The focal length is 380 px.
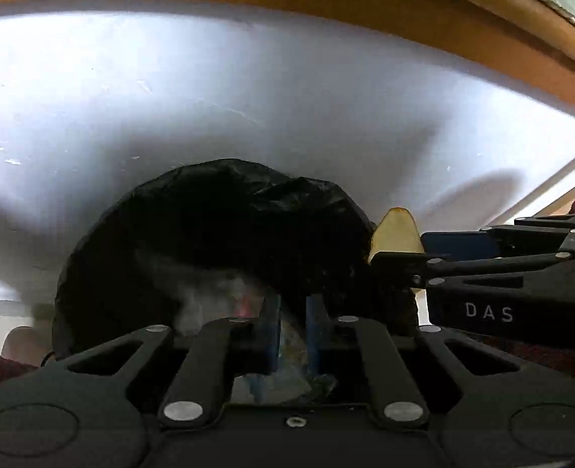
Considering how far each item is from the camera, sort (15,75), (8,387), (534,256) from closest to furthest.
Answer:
1. (8,387)
2. (534,256)
3. (15,75)

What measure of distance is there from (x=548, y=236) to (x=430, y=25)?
0.452 ft

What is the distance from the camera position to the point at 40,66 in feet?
0.619

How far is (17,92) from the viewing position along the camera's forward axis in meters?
0.200

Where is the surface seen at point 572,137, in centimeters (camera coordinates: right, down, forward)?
(36.0, -11.6, 36.3)

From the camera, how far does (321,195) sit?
13.49 inches

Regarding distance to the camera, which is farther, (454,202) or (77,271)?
(454,202)

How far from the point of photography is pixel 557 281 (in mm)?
110

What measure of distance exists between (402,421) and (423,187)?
1.292 ft

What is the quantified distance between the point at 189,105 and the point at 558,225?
253 mm

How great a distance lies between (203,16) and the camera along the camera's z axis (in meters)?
0.190

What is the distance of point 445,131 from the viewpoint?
1.070ft

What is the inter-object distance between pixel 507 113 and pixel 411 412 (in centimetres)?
35.2

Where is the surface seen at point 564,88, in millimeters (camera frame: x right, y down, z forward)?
(242, -123, 244)

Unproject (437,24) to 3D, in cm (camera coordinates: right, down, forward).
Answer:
(8.8, -12.1, 18.3)

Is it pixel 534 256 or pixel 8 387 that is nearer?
pixel 8 387

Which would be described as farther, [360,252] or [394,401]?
[360,252]

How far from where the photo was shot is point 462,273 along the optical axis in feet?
0.487

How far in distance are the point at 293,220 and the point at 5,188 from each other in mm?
284

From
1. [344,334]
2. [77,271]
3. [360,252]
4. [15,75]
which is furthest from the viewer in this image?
[360,252]

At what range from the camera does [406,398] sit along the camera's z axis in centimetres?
6.4

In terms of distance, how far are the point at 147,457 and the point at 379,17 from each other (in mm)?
213

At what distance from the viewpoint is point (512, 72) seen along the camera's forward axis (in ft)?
0.734
